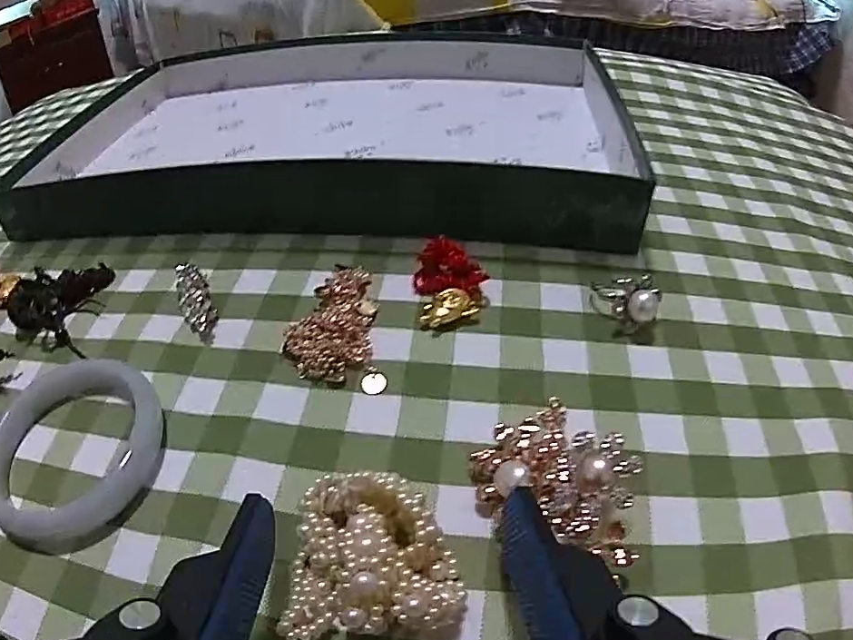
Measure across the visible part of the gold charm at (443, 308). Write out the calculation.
True size ≈ 2.2 cm
Endpoints: (419, 318), (478, 296)
Size in the image = √((478 − 419)² + (318 − 296)²) = 63 px
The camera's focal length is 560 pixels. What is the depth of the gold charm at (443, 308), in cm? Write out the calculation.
Distance = focal length × true size ÷ size in the image = 560 × 2.2 ÷ 63 = 19.6 cm
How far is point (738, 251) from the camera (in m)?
0.20
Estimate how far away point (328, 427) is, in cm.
16.0
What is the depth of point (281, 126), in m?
0.31
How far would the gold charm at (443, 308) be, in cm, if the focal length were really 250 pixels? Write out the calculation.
Distance = focal length × true size ÷ size in the image = 250 × 2.2 ÷ 63 = 8.7 cm
